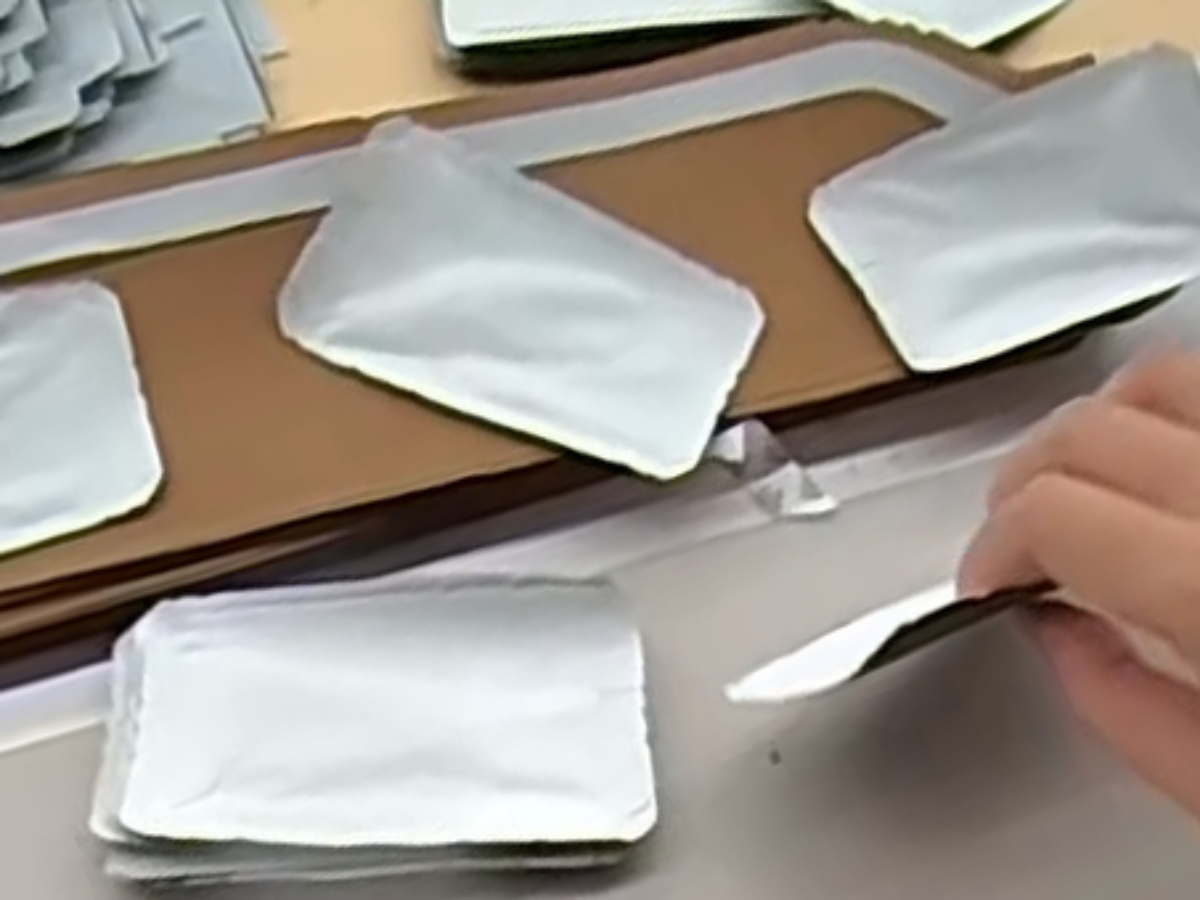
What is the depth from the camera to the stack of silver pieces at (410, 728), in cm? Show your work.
Opposite edges: (101, 746), (649, 721)
Physical size across the line of sight ≈ 13.1 cm
Size in pixels = √((649 - 101)² + (746 - 721)²) = 549 px
Focal length ≈ 1750 px
Distance from the camera = focal length × physical size / size in pixels = 1750 × 13.1 / 549 = 41.8 cm
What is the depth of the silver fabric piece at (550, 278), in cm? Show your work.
Opposite edges: (324, 213), (723, 413)
Physical size across the line of sight ≈ 12.1 cm
Size in pixels = √((723 - 324)² + (413 - 213)²) = 446 px
Distance from the camera = focal length × physical size / size in pixels = 1750 × 12.1 / 446 = 47.5 cm
